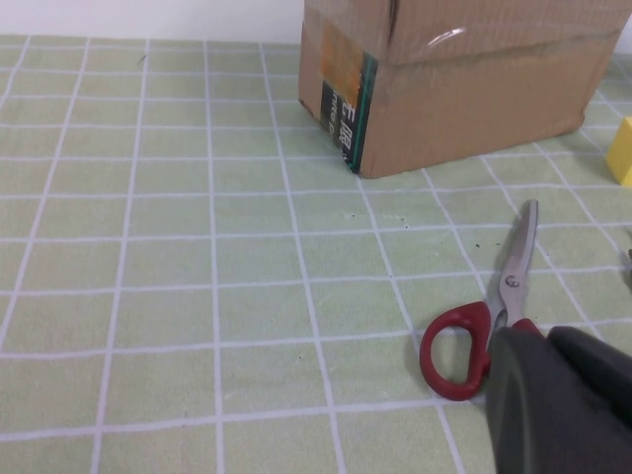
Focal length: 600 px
The spot at (90, 284) and the spot at (163, 43): which one is nearer to the camera?
The spot at (90, 284).

How much is the distance from the spot at (90, 284) to the spot at (403, 217)?
184mm.

What is the depth value of the spot at (368, 30)?
322mm.

For the spot at (616, 64) and the spot at (48, 306), whose distance to the camera is larger?
The spot at (616, 64).

